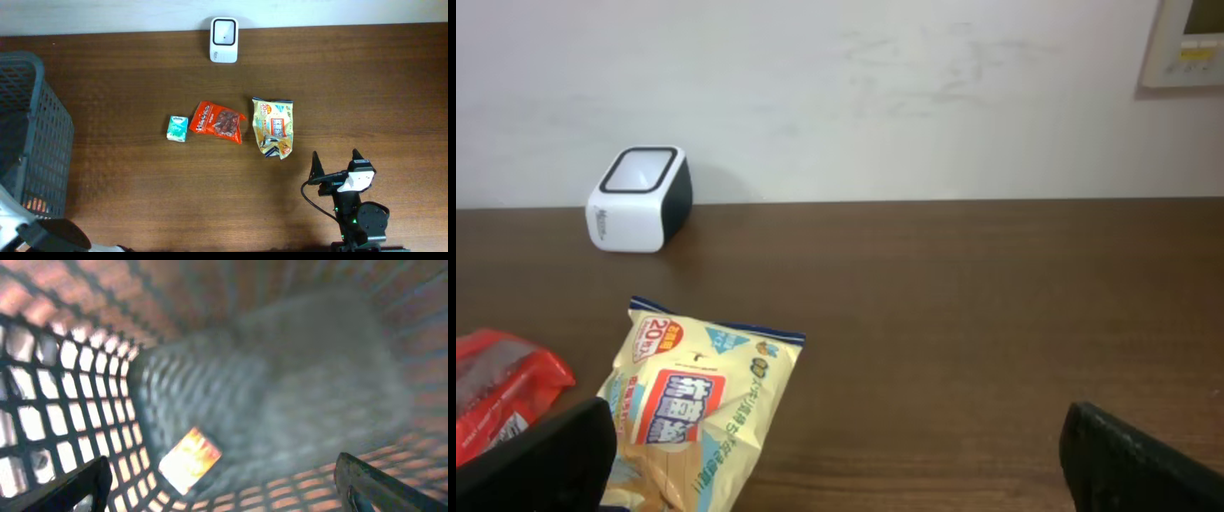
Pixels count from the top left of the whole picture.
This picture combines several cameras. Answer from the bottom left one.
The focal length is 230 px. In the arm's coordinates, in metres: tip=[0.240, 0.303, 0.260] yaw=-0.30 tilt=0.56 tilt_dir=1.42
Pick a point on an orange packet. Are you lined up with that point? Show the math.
Orange packet: pixel (189, 459)
Spot straight below the gripper: (239, 425)
Offset right in the image ≈ -0.065 m
Offset up in the image ≈ -0.044 m
Image right, in the arm's axes = (cos(yaw), sin(yaw)) = (cos(-0.30), sin(-0.30)) = (0.955, -0.296)
Image up, in the arm's axes = (-sin(yaw), cos(yaw)) = (0.296, 0.955)
Move = offset right * image right + offset up * image up = -0.065 * (0.955, -0.296) + (-0.044) * (0.296, 0.955) = (-0.075, -0.023) m
Target = tip + move = (0.240, 0.303) + (-0.075, -0.023) = (0.165, 0.280) m
Length of the move = sqrt((-0.075)^2 + (-0.023)^2) = 0.078 m
Lined up (within 0.02 m)? 0.078 >= 0.02, so no
